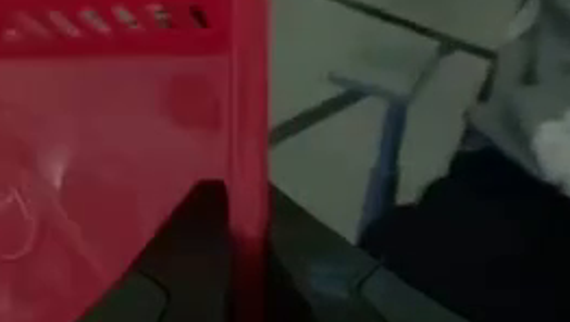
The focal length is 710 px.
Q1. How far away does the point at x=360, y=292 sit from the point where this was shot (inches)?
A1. It's 2.9 in away.

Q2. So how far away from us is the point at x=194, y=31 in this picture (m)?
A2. About 0.153 m.

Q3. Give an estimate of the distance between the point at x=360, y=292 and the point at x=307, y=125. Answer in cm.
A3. About 223.0 cm, straight-line.

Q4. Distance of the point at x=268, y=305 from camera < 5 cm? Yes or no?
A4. no

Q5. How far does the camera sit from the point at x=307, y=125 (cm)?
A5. Somewhere near 229.8 cm.

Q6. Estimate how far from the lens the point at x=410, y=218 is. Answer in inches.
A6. It's about 30.7 in away.

